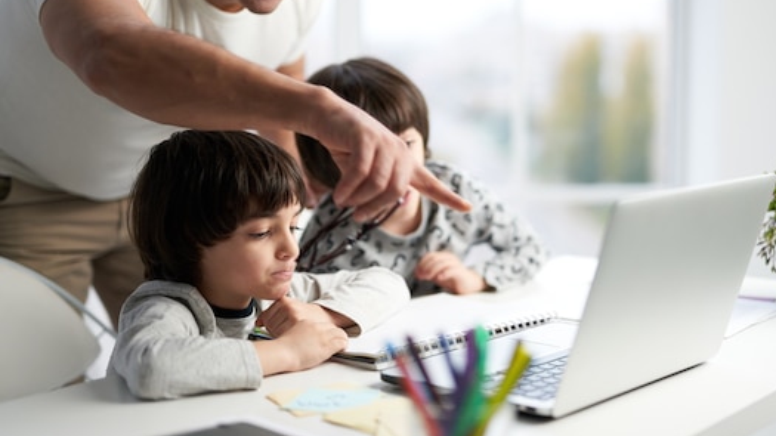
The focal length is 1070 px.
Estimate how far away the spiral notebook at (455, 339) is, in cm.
151.3
